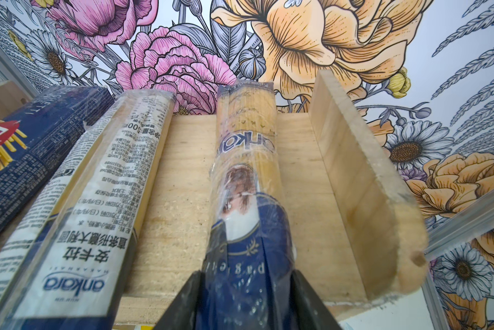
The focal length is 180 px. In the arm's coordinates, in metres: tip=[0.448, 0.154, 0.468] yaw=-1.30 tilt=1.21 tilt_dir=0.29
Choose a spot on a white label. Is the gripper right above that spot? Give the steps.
White label: pixel (72, 286)
Spot straight below the gripper: (243, 280)
Error right in the image ≈ -0.095 m
Error up in the image ≈ 0.001 m
Image right, in the arm's axes = (cos(yaw), sin(yaw)) = (cos(-1.30), sin(-1.30)) = (0.267, -0.964)
Image up, in the arm's axes = (-sin(yaw), cos(yaw)) = (0.964, 0.267)
Move = error right × image right + error up × image up = -0.095 × (0.267, -0.964) + 0.001 × (0.964, 0.267) = (-0.024, 0.092) m
Goal = tip + move = (0.448, 0.154) + (-0.024, 0.092) = (0.424, 0.246) m
Length of the move = √((-0.024)² + 0.092²) = 0.095 m
Lined up (within 0.02 m)? 0.095 ≥ 0.02, so no
